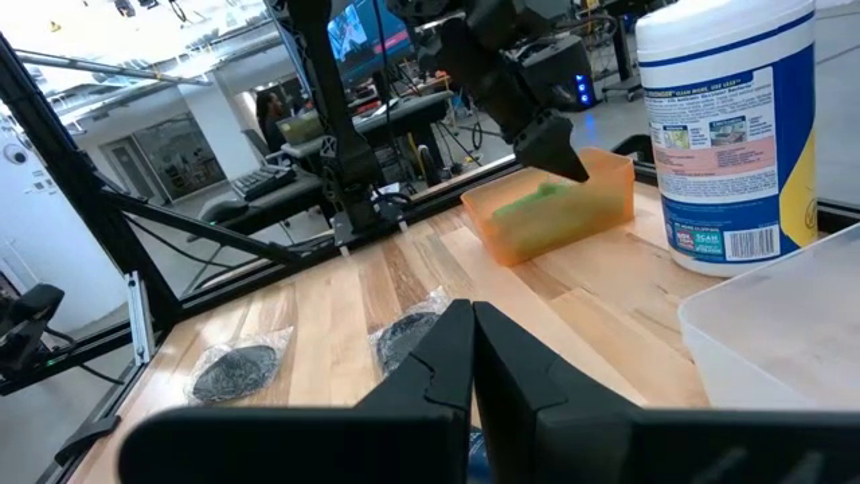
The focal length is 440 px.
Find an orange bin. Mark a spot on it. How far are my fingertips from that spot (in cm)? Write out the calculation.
Where the fingertips would meet: at (472, 318), depth ≈ 10.9 cm
Orange bin: at (535, 210), depth ≈ 47.4 cm
Forward = object depth − fingertip depth = 47.4 − 10.9 = 36.5 cm
Right of the fingertips ≈ 10.4 cm
Down from the fingertips ≈ -5.5 cm
Straight-line distance = √(forward² + right² + down²) = √(36.5² + 10.4² + (-5.5)²) = 38.3 cm
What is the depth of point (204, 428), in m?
0.034
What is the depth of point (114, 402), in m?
0.537
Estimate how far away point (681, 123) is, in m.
0.319
